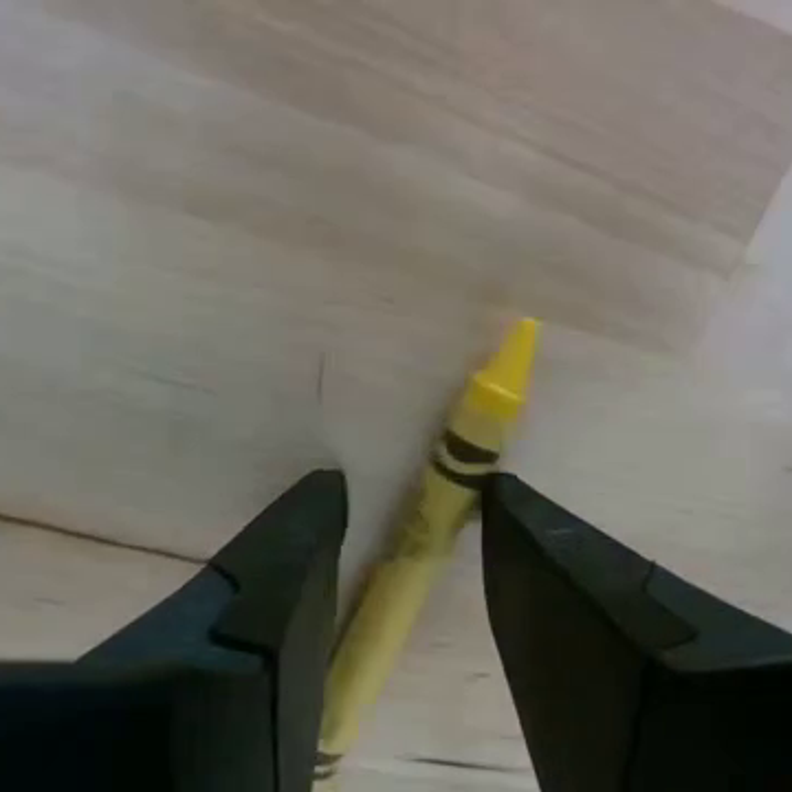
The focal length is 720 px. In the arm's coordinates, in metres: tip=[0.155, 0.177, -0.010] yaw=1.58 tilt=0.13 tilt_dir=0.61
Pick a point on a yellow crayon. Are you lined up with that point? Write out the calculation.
Yellow crayon: pixel (474, 419)
Spot straight below the gripper: (424, 514)
Error right in the picture ≈ 0.005 m
Error up in the picture ≈ 0.018 m
Picture right, in the arm's axes = (cos(yaw), sin(yaw)) = (cos(1.58), sin(1.58)) = (-0.009, 1.000)
Picture up, in the arm's axes = (-sin(yaw), cos(yaw)) = (-1.000, -0.009)
Move = error right · picture right + error up · picture up = 0.005 · (-0.009, 1.000) + 0.018 · (-1.000, -0.009) = (-0.018, 0.005) m
New position = tip + move = (0.155, 0.177) + (-0.018, 0.005) = (0.137, 0.182) m
Distance to move = √((-0.018)² + 0.005²) = 0.019 m
Lined up (within 0.02 m)? 0.019 < 0.02, so yes
